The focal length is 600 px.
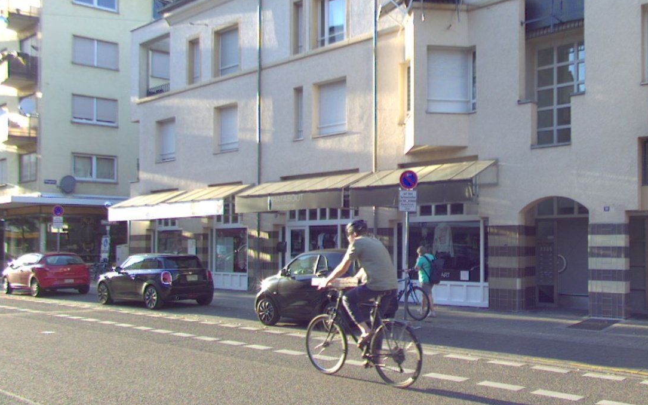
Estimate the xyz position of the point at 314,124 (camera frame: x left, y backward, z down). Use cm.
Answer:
(24, -1893, -235)

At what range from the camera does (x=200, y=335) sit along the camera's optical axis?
1105 cm

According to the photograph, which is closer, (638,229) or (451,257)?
(638,229)

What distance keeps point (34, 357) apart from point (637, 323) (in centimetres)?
1052

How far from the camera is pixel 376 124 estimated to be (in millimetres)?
16840

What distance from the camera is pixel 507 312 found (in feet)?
44.6

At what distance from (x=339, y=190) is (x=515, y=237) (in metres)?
6.22

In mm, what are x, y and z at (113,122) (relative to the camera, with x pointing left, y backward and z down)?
(11421, -35077, -4229)

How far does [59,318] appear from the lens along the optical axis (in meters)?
14.0

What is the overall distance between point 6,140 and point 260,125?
18474 millimetres

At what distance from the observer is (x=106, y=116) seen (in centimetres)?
3493

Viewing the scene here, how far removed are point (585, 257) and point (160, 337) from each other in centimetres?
975

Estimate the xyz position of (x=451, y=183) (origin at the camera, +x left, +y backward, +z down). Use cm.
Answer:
(-293, -1348, -43)

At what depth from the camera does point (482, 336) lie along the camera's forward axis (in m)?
10.4

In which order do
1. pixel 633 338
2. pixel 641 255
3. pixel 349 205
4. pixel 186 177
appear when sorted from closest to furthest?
1. pixel 633 338
2. pixel 641 255
3. pixel 349 205
4. pixel 186 177

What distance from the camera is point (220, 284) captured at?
2215 cm

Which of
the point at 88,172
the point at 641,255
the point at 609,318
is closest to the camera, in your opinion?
the point at 609,318

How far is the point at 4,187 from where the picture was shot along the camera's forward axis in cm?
3634

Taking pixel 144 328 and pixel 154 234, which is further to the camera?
pixel 154 234

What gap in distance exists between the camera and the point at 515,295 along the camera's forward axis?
13.5m

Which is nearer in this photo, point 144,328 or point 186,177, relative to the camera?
point 144,328

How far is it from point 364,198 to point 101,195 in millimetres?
23080

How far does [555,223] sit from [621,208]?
2.55 meters
